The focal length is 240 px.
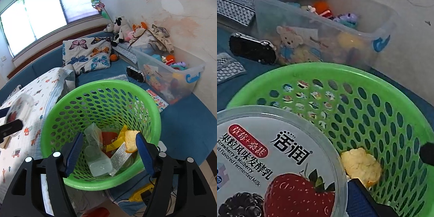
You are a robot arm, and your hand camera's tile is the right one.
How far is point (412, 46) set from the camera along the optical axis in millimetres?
808

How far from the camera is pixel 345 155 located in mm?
394

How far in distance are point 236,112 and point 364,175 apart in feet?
0.96

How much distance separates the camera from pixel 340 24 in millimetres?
579

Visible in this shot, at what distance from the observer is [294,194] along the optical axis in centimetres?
10.2

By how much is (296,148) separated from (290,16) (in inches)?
24.13

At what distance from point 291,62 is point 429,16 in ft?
1.69

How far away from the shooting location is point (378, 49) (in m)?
0.66

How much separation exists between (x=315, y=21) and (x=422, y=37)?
15.97 inches

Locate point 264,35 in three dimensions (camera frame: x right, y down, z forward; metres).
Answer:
(-0.200, -0.252, 0.764)

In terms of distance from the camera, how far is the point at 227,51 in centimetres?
81.8

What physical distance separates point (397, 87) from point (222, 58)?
655mm

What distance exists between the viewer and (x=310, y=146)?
117mm

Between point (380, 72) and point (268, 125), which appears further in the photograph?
point (380, 72)

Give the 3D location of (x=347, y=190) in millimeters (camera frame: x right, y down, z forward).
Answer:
(12, 39, 112)

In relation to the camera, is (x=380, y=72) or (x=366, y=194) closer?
(x=366, y=194)

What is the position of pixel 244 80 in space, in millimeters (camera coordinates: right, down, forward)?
(-256, -90, 718)

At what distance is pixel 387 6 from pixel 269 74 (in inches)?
25.44

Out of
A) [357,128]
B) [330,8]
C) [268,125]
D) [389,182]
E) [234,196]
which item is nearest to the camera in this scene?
[234,196]

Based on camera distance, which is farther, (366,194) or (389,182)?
(389,182)

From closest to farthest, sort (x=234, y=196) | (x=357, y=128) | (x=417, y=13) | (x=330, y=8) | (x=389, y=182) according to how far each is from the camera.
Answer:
(x=234, y=196), (x=389, y=182), (x=357, y=128), (x=417, y=13), (x=330, y=8)

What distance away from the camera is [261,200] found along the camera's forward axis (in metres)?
0.10

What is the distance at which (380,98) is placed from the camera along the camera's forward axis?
0.34 metres
